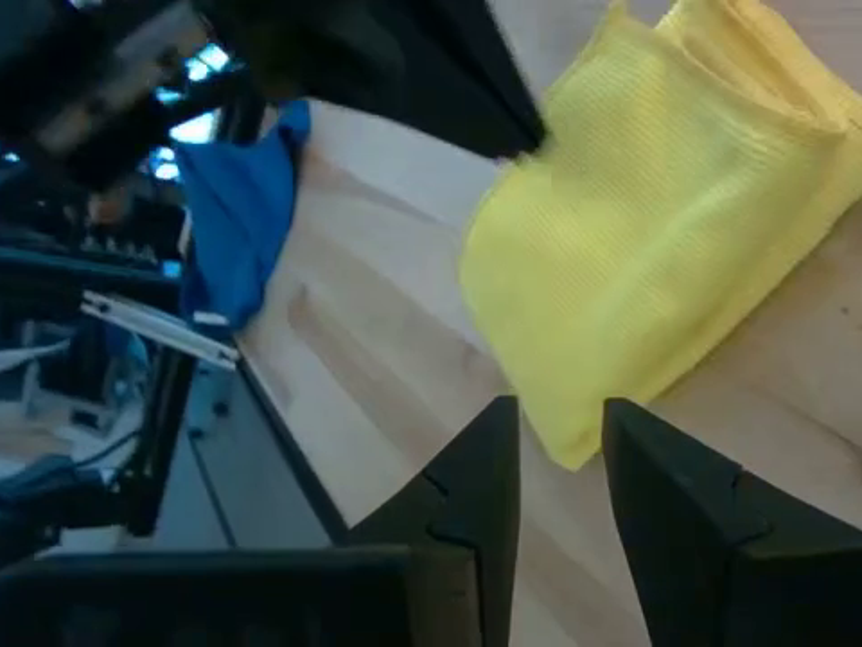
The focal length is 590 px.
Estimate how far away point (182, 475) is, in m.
0.617
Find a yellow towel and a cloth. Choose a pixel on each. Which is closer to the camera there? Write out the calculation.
Yellow towel: pixel (643, 227), depth: about 18.3 cm
Cloth: pixel (241, 178), depth: about 47.8 cm
Comparison: 18.3 < 47.8
Closer: yellow towel
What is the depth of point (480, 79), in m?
0.147
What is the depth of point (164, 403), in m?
0.616
